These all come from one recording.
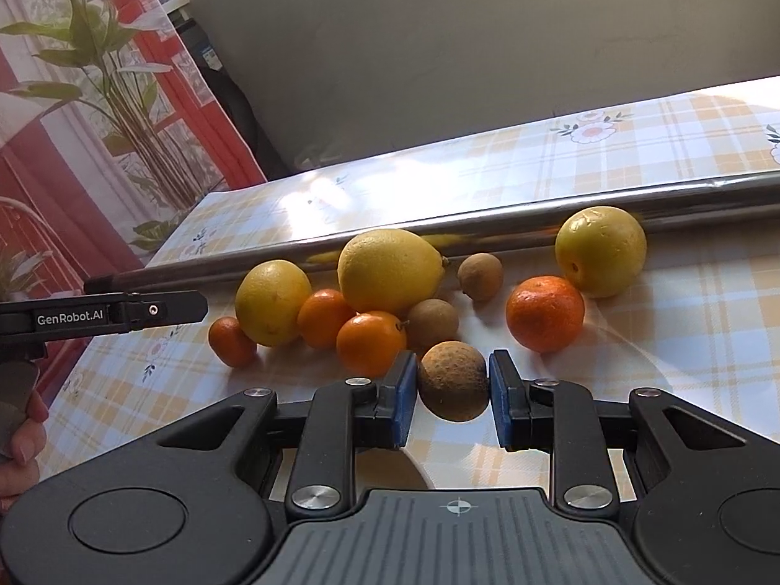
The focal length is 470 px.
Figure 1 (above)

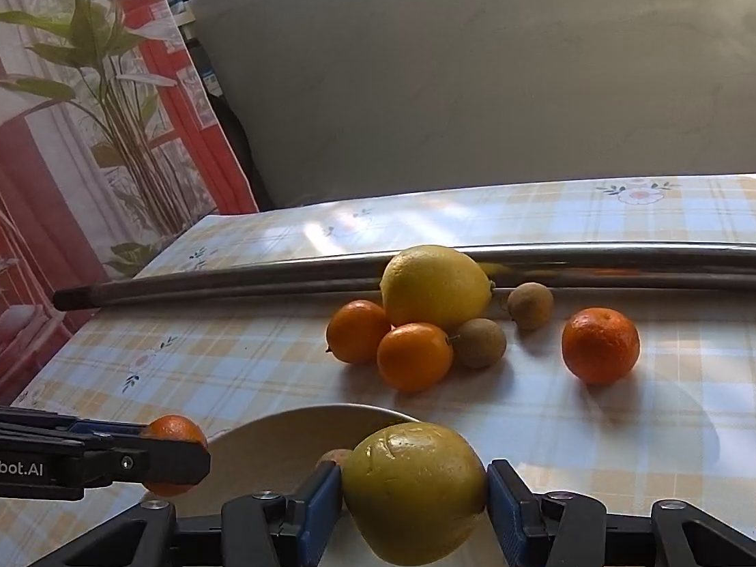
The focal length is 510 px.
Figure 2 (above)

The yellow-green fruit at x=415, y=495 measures 4cm across.
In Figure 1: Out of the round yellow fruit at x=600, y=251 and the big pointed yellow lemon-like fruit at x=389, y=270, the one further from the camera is the big pointed yellow lemon-like fruit.
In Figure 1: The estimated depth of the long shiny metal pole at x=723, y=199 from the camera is 23cm.
